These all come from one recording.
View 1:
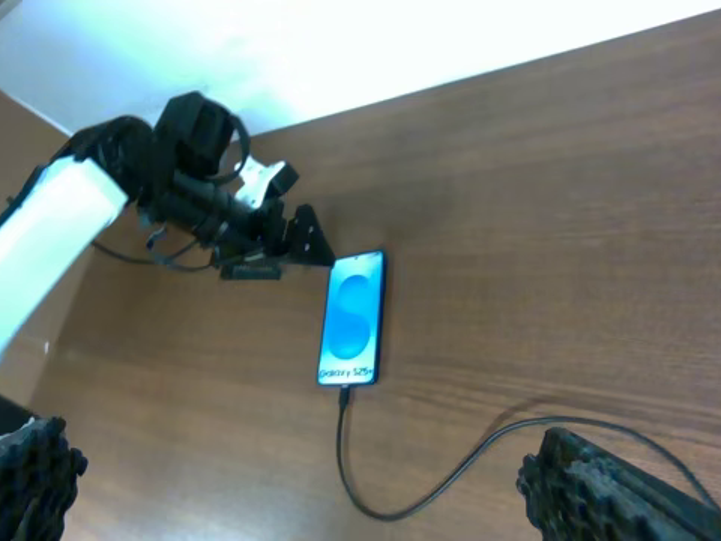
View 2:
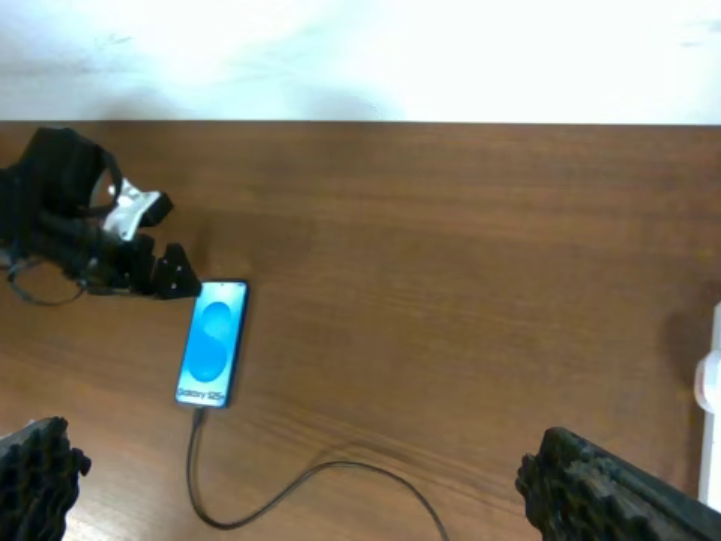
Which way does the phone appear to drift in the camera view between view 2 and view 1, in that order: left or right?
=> Right
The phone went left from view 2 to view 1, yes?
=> No
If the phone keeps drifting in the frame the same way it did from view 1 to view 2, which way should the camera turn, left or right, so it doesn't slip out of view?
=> Left
